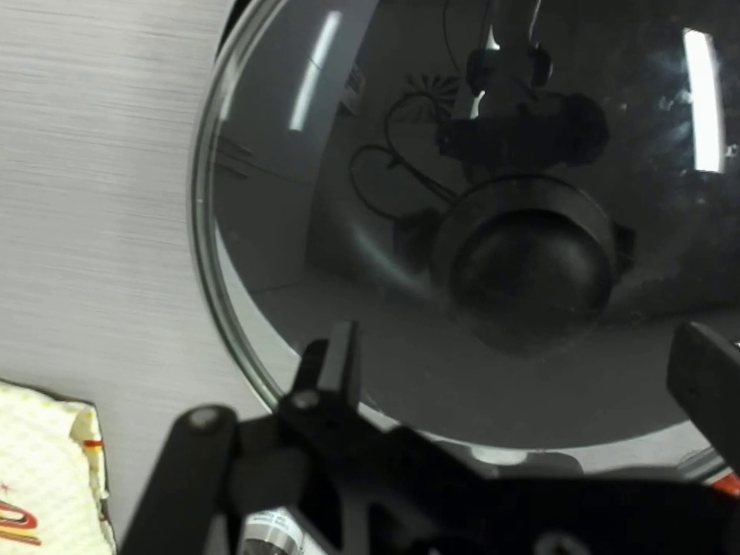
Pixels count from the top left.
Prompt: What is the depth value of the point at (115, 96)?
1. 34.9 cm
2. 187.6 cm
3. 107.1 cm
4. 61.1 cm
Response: 1

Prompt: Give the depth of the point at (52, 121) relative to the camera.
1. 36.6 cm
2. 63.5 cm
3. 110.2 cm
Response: 1

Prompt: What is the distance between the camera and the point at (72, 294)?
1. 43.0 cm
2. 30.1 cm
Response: 1

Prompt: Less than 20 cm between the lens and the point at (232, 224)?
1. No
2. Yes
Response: 1

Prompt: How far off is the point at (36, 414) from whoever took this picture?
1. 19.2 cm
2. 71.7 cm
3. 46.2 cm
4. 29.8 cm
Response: 3

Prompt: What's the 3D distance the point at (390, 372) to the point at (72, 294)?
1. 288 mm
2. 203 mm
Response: 1

